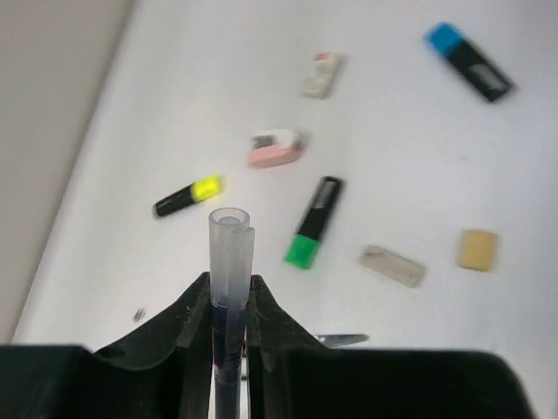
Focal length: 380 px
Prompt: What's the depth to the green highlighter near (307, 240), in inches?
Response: Looks like 15.6 inches.

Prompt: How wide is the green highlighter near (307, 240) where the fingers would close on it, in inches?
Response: Probably around 1.0 inches.

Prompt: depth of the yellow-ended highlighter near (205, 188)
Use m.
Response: 0.487 meters.

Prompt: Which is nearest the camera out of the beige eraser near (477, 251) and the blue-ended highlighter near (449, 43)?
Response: Looks like the beige eraser.

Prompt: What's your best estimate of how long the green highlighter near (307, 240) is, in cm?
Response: Approximately 10.3 centimeters.

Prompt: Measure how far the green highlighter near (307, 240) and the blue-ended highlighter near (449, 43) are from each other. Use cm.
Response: About 24.4 centimeters apart.

